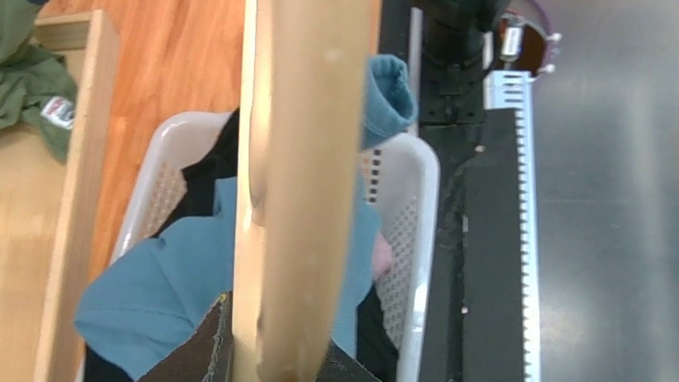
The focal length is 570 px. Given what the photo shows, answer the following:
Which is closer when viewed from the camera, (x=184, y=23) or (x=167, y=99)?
(x=167, y=99)

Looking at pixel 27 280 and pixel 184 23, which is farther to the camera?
pixel 184 23

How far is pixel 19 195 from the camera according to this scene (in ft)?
2.03

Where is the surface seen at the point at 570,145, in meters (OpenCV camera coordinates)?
(0.236, -0.045, 0.631)

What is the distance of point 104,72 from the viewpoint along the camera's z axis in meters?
0.67

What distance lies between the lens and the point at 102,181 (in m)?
0.63

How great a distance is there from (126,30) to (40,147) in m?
0.19

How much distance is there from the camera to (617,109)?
64.9cm

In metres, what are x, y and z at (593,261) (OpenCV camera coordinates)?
(0.240, 0.069, 0.576)

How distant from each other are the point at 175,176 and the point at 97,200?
5.22 inches

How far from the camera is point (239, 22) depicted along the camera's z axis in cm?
72.2

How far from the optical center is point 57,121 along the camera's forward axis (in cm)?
63.3

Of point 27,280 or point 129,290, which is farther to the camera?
point 27,280

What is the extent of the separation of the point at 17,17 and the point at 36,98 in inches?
4.70

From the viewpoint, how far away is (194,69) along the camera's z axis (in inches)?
27.33

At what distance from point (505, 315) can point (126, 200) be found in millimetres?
414

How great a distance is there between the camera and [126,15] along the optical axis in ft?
2.41
